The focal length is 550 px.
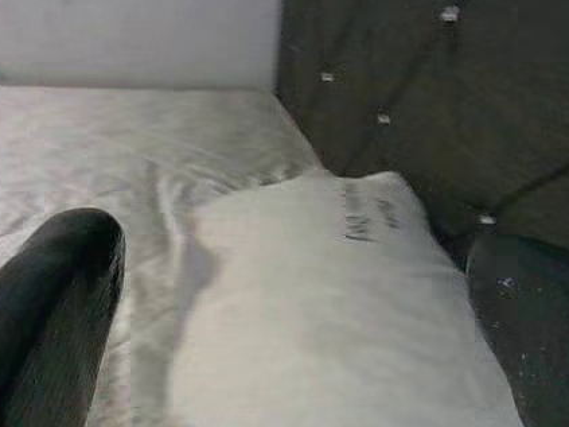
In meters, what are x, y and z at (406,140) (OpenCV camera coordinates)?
(0.166, -0.098, 0.753)

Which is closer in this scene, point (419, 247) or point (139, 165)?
point (419, 247)

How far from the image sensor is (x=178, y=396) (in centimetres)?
43.7

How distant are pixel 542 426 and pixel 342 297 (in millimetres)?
382

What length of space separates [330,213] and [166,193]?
421 millimetres

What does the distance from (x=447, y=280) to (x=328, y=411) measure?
0.202 meters

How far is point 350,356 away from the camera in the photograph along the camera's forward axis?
408 mm

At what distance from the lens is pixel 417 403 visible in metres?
0.380

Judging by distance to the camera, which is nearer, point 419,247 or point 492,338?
point 492,338

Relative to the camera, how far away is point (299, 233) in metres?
0.539

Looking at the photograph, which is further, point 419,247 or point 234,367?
point 419,247

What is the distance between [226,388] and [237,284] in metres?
0.095

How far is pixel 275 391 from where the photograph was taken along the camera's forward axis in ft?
1.234

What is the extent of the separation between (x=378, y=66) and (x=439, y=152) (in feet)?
0.727

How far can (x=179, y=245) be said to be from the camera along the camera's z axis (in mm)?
802

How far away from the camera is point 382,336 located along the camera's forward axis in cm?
43.4

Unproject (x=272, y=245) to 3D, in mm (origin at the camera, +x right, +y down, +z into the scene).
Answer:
(-11, 31, 516)

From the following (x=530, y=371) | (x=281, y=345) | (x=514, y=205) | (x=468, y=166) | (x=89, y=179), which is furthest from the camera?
(x=89, y=179)

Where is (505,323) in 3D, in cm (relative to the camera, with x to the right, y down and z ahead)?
(3.7, 1.8, 9.3)

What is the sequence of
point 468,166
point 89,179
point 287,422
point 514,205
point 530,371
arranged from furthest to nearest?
point 89,179
point 468,166
point 514,205
point 287,422
point 530,371

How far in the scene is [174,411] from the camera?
430 mm

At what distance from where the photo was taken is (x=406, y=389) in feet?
1.281
